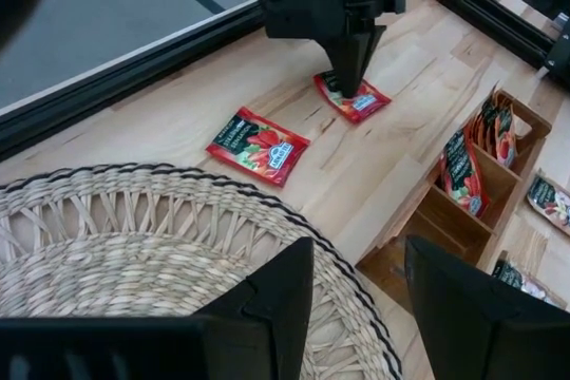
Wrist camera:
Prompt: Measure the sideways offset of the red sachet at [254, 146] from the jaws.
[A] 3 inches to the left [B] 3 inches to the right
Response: A

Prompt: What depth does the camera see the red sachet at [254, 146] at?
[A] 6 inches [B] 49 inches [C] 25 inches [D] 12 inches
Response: D

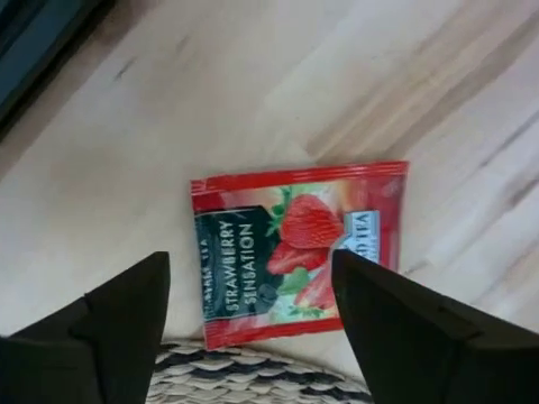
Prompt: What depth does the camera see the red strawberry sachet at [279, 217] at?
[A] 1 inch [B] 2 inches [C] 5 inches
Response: C

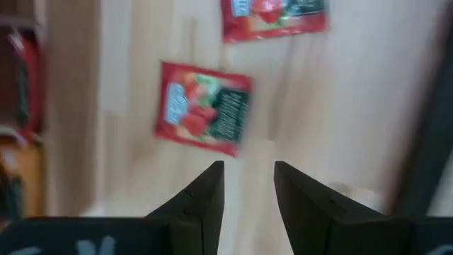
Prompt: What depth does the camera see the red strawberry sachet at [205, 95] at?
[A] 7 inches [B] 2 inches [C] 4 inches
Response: A

